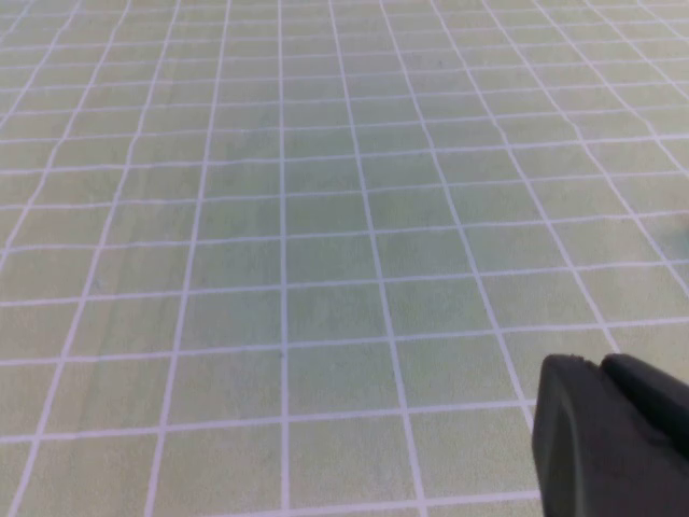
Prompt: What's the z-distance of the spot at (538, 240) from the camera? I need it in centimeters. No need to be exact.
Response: 36 centimeters, roughly.

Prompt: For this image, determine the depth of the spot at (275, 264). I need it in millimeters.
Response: Depth: 350 millimeters.

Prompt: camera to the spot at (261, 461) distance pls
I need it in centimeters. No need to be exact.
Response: 26 centimeters from the camera.

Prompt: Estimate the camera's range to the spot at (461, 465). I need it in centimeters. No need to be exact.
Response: Estimated at 26 centimeters.

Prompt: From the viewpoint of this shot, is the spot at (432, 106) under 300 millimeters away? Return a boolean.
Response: false

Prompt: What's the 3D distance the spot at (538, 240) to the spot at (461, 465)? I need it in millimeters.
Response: The distance is about 148 millimeters.

